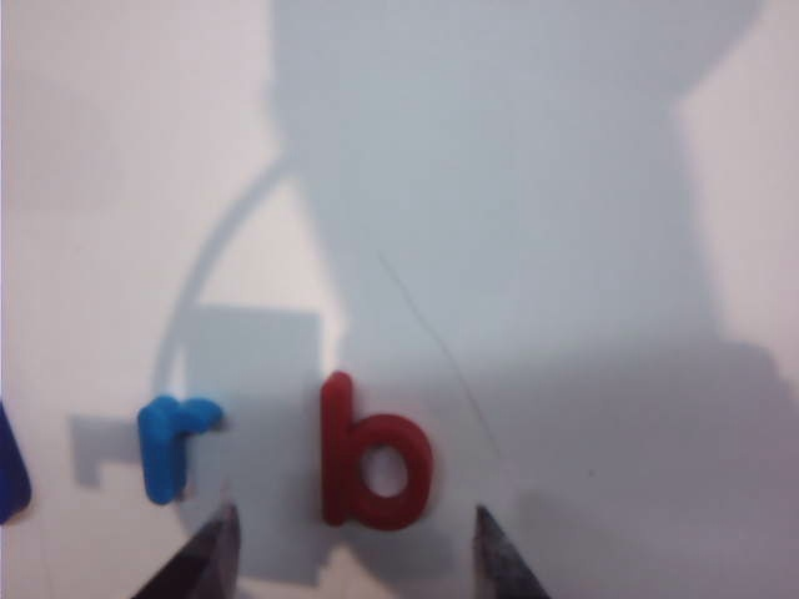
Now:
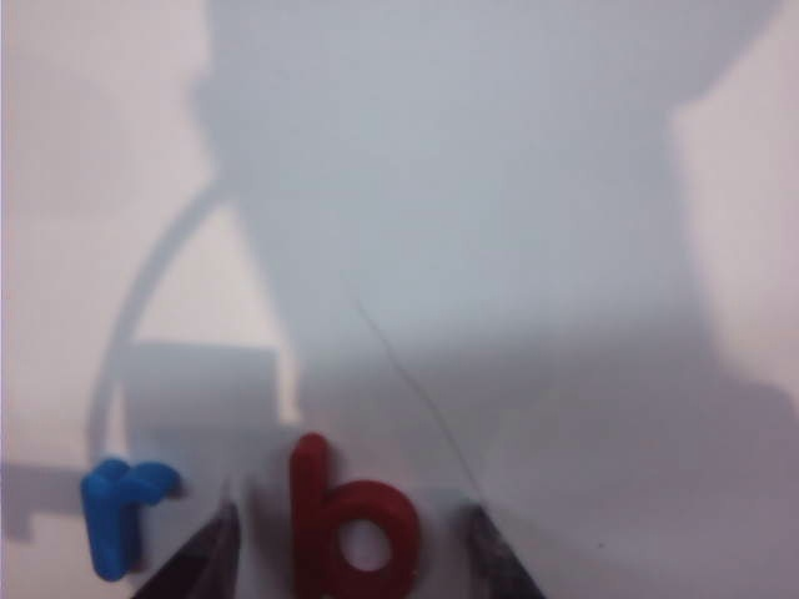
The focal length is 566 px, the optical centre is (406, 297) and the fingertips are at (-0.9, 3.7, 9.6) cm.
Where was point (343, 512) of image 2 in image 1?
[366, 441]
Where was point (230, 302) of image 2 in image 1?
[282, 261]
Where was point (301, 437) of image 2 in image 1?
[330, 375]
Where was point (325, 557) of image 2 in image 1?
[349, 481]
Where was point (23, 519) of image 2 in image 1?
[92, 469]
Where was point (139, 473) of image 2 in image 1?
[190, 406]
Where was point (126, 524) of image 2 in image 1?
[176, 452]
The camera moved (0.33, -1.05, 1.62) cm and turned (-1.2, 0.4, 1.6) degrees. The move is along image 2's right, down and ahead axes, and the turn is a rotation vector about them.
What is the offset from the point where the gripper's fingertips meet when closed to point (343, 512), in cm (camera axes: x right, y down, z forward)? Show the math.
In image 1: (366, 441)
Lens distortion: small
With the camera's turn undone = (366, 441) rotated by (1.2, -0.4, -1.6) degrees = (366, 430)
Disparity in y = 430 − 512 = -82 px
Pixels from centre = 430 − 297 = 133 px
Depth = (focal length × move down − pixels from centre × move ahead) / disparity = (566 × (-1.05) − 133 × 1.62) / (-82) = (-594.3 − 215.46) / (-82) = -809.76 / (-82) = 9.9 cm
Right of the camera = (x − centre x) × depth / focal length = (343 − 406) × 9.9 / 566 = -1.1 cm
Down from the camera = (y − centre y) × depth / focal length = (512 − 297) × 9.9 / 566 = 3.8 cm
From the fingertips = (right, down, depth) − fingertips = (-1.1, 3.8, 9.9) − (-0.9, 3.7, 9.6) = (-0.2, 0.1, 0.3) cm
Between the fingers? yes
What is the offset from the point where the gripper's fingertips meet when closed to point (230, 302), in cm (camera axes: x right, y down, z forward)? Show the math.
In image 1: (282, 261)
Lens distortion: small
With the camera's turn undone = (282, 261) rotated by (1.2, -0.4, -1.6) degrees = (277, 253)
Disparity in y = 253 − 302 = -49 px
Pixels from centre = 253 − 297 = -44 px
Depth = (focal length × move down − pixels from centre × move ahead) / disparity = (566 × (-1.05) − (-44) × 1.62) / (-49) = (-594.3 − (-71.28)) / (-49) = -523.02 / (-49) = 10.7 cm
Right of the camera = (x − centre x) × depth / focal length = (230 − 406) × 10.7 / 566 = -3.3 cm
Down from the camera = (y − centre y) × depth / focal length = (302 − 297) × 10.7 / 566 = 0.1 cm
From the fingertips = (right, down, depth) − fingertips = (-3.3, 0.1, 10.7) − (-0.9, 3.7, 9.6) = (-2.4, -3.6, 1.1) cm
Between the fingers? no
